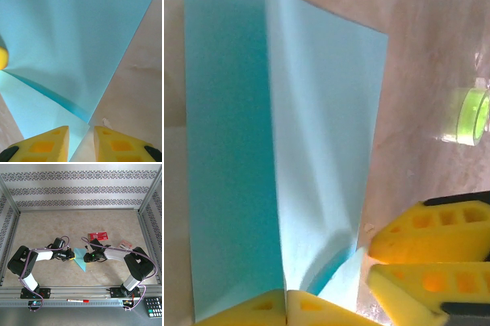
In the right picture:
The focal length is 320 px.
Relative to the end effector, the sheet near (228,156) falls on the left.
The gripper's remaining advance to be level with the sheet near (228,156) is 13mm.
